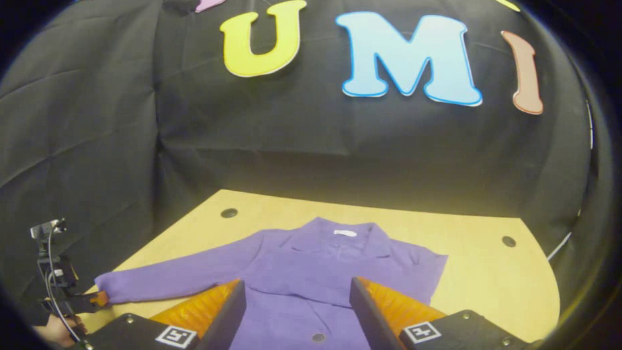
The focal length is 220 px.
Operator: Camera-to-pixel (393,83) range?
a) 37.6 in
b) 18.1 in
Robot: b
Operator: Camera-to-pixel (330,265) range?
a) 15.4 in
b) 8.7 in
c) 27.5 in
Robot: a
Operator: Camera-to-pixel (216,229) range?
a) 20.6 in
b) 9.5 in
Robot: a
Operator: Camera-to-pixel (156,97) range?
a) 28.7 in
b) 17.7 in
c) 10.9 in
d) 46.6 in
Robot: a
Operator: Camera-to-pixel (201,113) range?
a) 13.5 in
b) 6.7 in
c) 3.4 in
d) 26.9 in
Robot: d
